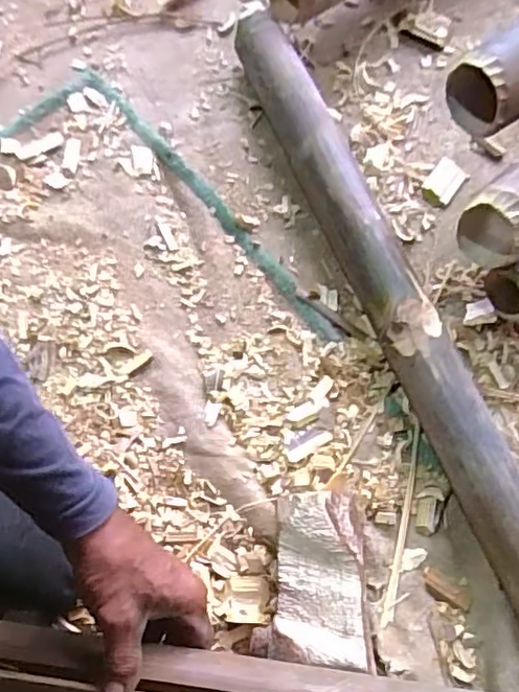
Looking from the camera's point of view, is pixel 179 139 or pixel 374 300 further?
pixel 179 139

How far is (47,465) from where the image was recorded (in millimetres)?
364

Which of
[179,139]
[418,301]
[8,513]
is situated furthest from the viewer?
[179,139]

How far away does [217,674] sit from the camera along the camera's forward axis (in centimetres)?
38.3

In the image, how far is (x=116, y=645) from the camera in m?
0.370

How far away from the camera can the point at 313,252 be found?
632 millimetres

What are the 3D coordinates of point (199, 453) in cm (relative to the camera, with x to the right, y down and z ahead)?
(-5.5, 10.1, 53.5)

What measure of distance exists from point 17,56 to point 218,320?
358mm

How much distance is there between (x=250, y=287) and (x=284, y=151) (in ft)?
0.462

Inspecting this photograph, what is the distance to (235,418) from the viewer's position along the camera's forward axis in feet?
1.824

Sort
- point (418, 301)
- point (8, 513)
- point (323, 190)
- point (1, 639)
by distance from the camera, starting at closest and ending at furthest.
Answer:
point (1, 639) → point (8, 513) → point (418, 301) → point (323, 190)

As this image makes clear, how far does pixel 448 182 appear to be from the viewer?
665mm

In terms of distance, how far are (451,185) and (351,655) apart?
1.532ft

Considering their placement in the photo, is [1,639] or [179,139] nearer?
[1,639]

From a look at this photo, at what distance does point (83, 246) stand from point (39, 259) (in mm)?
43

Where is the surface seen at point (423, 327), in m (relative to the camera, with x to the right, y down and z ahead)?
(0.137, -0.006, 0.535)

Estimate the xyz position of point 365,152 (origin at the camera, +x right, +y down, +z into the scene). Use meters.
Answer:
(0.103, -0.174, 0.675)

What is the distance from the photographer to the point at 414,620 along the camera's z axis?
0.471 metres

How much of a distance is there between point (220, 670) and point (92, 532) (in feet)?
0.447

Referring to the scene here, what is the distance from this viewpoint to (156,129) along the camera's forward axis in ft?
2.243

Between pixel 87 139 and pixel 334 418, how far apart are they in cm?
36.9

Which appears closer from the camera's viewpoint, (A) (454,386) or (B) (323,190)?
(A) (454,386)

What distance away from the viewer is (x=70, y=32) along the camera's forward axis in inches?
28.76
